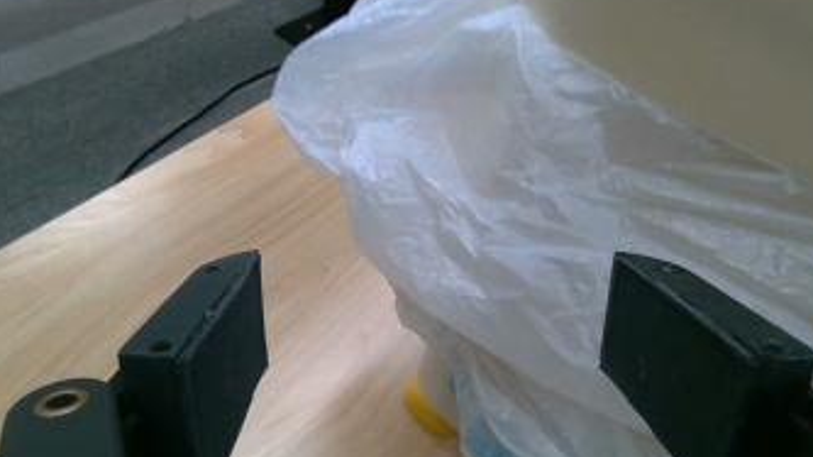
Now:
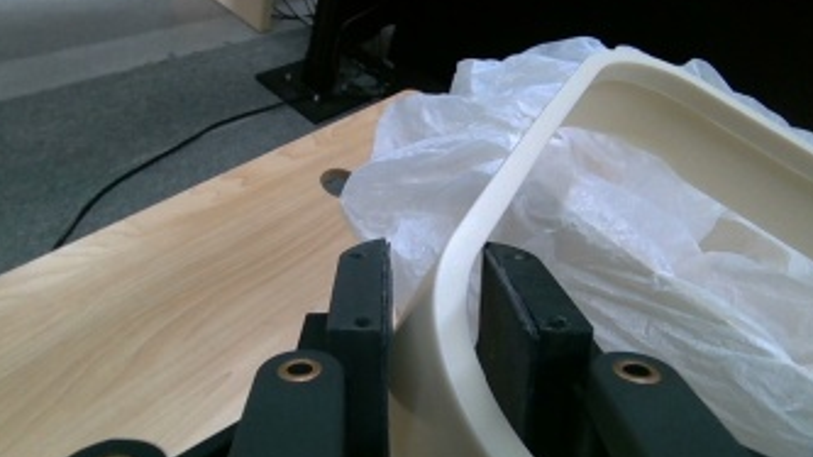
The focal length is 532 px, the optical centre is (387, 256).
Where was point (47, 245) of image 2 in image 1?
hidden
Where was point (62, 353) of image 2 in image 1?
[49, 340]
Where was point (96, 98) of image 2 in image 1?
[116, 72]
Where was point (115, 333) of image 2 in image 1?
[107, 314]
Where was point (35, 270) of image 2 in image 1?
[17, 250]
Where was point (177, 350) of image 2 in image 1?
hidden
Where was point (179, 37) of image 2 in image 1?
out of view
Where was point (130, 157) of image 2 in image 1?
[155, 129]
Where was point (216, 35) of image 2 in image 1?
out of view
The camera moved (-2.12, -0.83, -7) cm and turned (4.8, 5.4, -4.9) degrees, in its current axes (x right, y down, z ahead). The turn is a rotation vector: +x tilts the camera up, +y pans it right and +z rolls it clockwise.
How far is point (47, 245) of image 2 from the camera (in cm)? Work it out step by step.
Same point in image 1: hidden, so can't triangulate
Estimated depth ≈ 120.1 cm
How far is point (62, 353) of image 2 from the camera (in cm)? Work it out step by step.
Same point in image 1: (49, 340)
Lens distortion: small
With the camera's turn undone = (49, 340) rotated by (-4.8, -5.4, 4.9) degrees = (-41, 360)
Parallax in x = -41 - 62 = -103 px
Pixels from centre = -41 - 387 = -428 px
Depth = (focal length * move right - pixels from centre * move ahead) / parallax = (532 * (-2.12) - (-428) * (-7)) / (-103) = (-1127.84 - 2996) / (-103) = -4123.84 / (-103) = 40.0 cm
